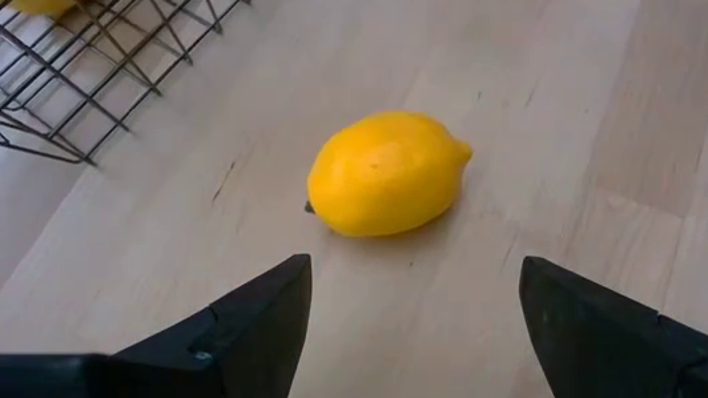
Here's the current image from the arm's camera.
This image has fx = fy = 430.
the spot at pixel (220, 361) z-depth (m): 0.061
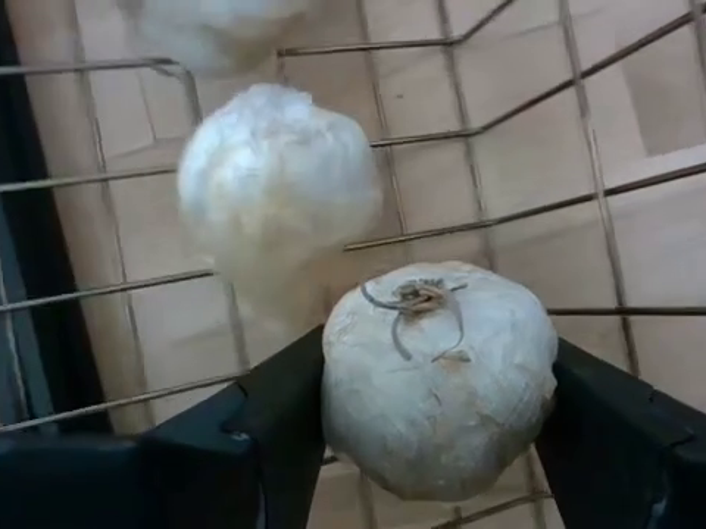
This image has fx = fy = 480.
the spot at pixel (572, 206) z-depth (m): 0.140
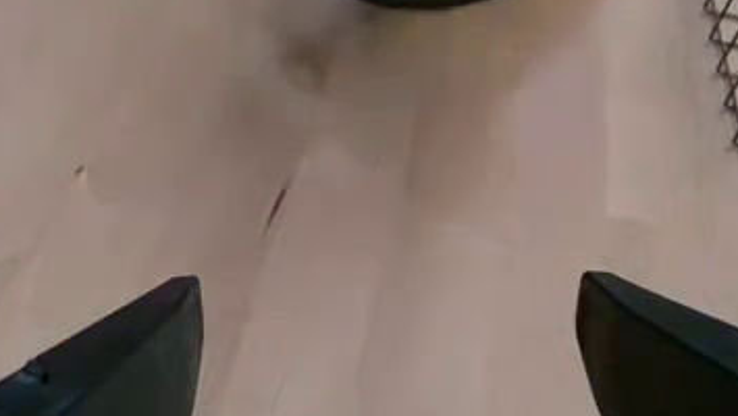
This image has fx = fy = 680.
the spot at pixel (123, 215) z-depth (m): 0.278
